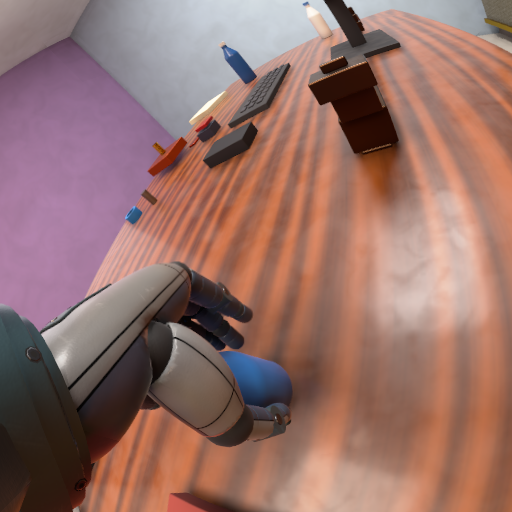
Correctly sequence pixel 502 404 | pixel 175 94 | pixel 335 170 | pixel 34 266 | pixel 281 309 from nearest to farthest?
pixel 502 404
pixel 281 309
pixel 335 170
pixel 34 266
pixel 175 94

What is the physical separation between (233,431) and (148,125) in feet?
15.011

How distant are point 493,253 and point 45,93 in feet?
14.237

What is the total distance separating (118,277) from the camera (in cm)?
55.7

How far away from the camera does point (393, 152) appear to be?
0.830 ft

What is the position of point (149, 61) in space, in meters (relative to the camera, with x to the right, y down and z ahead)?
(-1.584, -2.892, 2.833)

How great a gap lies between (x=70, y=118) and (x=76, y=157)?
64.0 cm

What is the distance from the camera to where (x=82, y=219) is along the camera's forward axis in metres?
2.708

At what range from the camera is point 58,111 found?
2.398 metres

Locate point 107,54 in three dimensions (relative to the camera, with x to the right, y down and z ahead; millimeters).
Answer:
(-2349, -3187, 2703)

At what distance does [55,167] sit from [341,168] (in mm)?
3529

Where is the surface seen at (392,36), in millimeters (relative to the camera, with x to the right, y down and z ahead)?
(411, -661, 496)

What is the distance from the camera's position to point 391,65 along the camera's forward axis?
384 mm

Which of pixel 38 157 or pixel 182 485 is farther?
pixel 38 157

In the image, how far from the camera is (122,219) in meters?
3.181

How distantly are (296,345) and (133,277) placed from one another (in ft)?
0.490

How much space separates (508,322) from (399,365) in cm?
8.3

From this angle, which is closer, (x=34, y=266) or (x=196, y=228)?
(x=196, y=228)

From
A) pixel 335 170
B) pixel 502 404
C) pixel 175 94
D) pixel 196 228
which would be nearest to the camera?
pixel 502 404

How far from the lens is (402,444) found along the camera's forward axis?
0.361ft

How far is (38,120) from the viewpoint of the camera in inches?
85.49

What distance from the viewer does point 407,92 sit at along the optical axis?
0.301 metres

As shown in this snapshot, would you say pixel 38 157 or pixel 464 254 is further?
pixel 38 157
